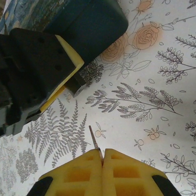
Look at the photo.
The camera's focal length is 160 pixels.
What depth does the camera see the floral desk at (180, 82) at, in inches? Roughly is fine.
5 in from the camera.
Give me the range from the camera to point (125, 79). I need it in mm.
Roughly 169 mm from the viewpoint.
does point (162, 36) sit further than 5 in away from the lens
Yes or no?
Yes
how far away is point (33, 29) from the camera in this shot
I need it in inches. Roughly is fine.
Maybe 6 in.
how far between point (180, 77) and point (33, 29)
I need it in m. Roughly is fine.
0.15 m
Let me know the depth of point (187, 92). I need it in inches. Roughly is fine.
About 5 in from the camera.
